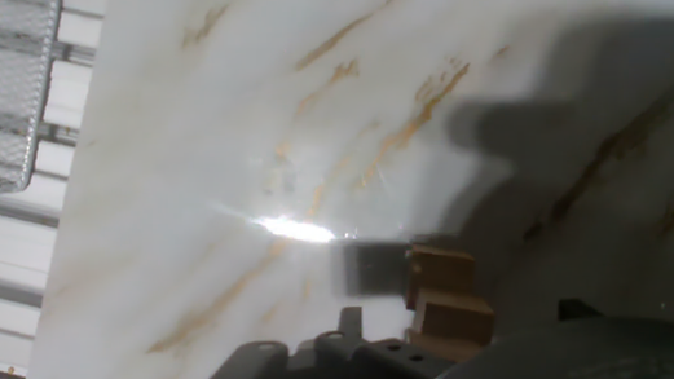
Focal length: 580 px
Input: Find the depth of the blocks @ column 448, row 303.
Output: 255 millimeters
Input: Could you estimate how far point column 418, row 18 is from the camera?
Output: 309 millimeters
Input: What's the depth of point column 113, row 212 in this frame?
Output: 322 millimeters
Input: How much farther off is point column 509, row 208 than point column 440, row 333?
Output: 58 millimeters
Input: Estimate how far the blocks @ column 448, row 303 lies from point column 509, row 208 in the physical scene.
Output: 79 millimeters
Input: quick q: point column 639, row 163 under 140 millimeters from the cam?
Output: no
